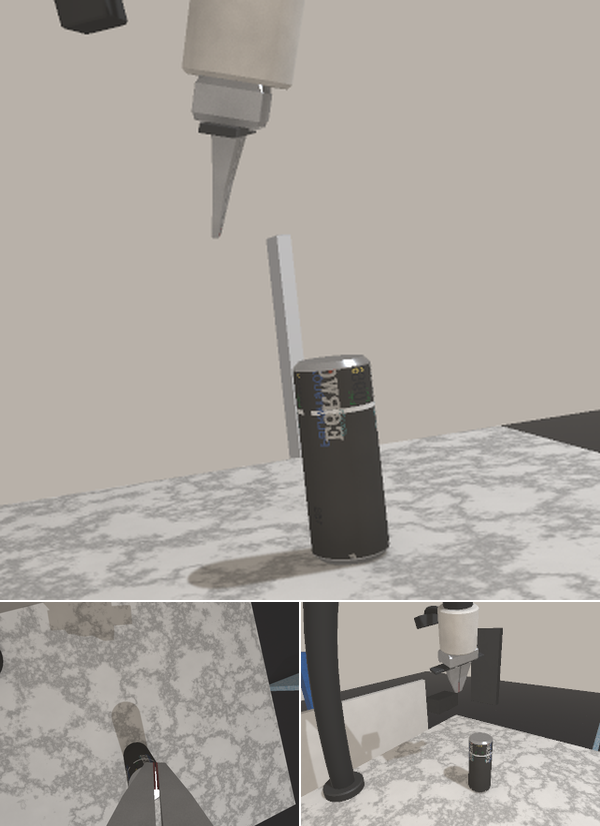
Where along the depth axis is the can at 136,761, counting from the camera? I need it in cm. 27cm
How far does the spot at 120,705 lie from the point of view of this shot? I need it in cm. 36cm
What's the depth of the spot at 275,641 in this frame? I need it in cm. 138cm
